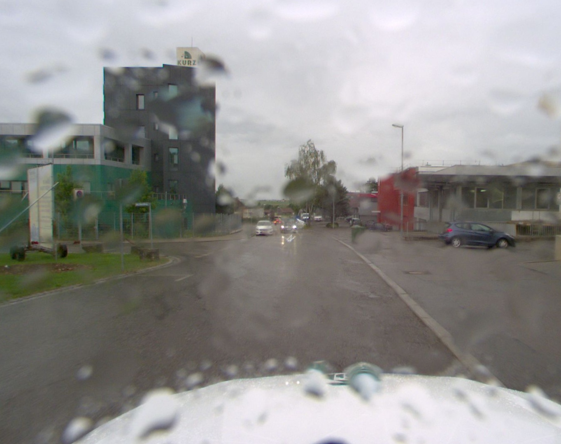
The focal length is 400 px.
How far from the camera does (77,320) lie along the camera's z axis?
6.95 metres

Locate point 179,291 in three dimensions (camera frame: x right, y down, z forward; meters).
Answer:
(-2.20, 1.55, 9.51)

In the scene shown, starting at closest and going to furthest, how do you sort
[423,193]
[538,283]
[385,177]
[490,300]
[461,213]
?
[490,300] → [538,283] → [461,213] → [423,193] → [385,177]

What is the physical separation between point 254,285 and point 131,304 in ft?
9.20

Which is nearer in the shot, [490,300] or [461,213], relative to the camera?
[490,300]

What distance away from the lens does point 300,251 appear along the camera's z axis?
801 inches

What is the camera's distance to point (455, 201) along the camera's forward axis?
111 ft

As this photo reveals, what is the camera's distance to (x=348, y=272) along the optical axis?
1168 cm

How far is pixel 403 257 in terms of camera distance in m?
15.1

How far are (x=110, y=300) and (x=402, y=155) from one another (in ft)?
76.0

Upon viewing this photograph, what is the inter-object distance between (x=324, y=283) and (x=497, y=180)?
2629 cm

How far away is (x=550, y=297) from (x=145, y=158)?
5330 cm

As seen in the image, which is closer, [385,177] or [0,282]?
[0,282]

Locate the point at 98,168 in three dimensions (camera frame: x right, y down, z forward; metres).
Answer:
(-18.48, -5.46, 45.07)

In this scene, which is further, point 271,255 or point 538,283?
point 271,255

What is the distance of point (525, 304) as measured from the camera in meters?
6.18

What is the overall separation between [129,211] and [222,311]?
30312 mm

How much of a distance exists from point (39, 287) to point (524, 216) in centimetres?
3500

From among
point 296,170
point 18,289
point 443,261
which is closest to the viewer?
point 18,289

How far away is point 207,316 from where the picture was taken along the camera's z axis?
683 cm

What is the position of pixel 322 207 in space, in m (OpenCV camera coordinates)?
(7.48, -2.47, 67.30)

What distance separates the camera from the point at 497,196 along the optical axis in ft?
108

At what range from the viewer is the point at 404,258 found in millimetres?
14701
